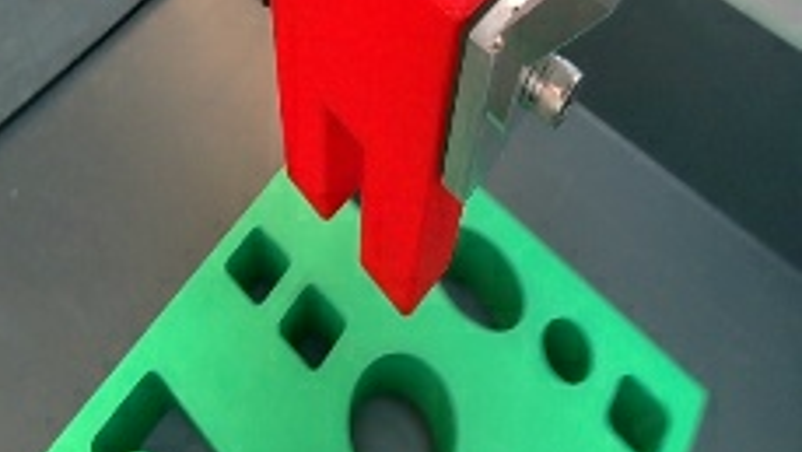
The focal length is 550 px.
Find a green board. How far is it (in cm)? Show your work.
Position in the image: (537, 404)
Endpoints: (96, 394), (702, 394)
Apparent size = 702 - 96 = 606 px
Physical size ~ 29.9 cm
Distance from the camera = focal length * physical size / apparent size = 550 * 29.9 / 606 = 27.1 cm
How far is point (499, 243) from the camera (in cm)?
30.4
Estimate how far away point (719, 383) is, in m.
0.327
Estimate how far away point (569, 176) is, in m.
0.384
